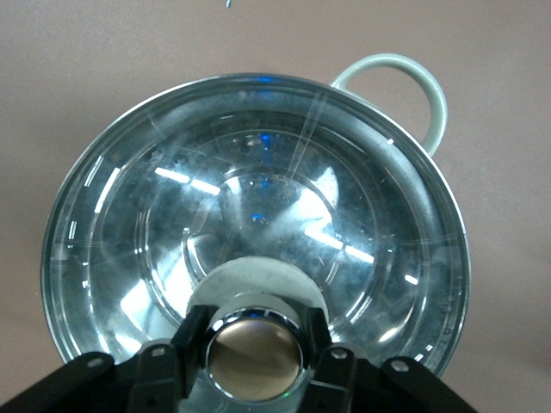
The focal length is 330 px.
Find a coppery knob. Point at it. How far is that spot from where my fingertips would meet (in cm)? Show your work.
Where the fingertips would meet: pixel (257, 336), depth ≈ 16.4 cm
Coppery knob: pixel (256, 366), depth ≈ 13.2 cm
Forward = object depth − fingertip depth = 13.2 − 16.4 = -3.2 cm
Right of the fingertips ≈ 0.2 cm
Down from the fingertips ≈ 0.0 cm
Straight-line distance = √(forward² + right² + down²) = √((-3.2)² + 0.2² + 0.0²) = 3.2 cm
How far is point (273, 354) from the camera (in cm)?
13.2
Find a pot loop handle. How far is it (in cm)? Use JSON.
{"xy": [404, 87], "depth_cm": 29.7}
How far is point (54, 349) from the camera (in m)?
0.337
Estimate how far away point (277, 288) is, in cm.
15.8
